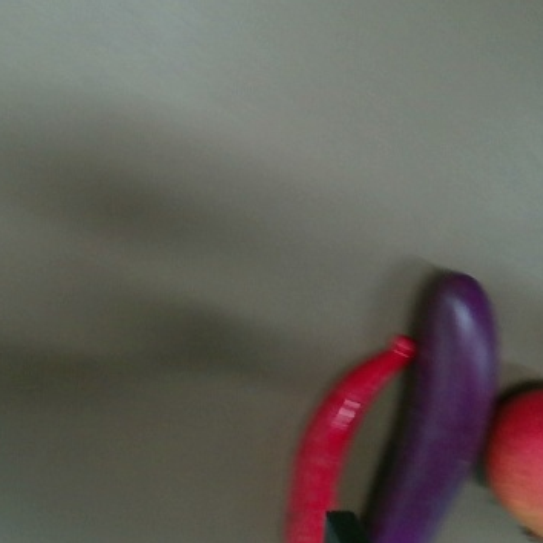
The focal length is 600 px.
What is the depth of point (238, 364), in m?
0.32
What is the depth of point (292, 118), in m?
0.27
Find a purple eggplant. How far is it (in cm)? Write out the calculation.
Location: (456, 361)
Edge pixels: (405, 420), (484, 441)
Span in pixels = sqrt((484 - 405)^2 + (441 - 420)^2) = 82 px
Actual span ≈ 4.1 cm
Distance = focal length * actual span / span in pixels = 600 * 4.1 / 82 = 30.0 cm
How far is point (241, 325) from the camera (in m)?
0.31
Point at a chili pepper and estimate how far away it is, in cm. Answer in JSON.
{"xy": [338, 417], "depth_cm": 32.3}
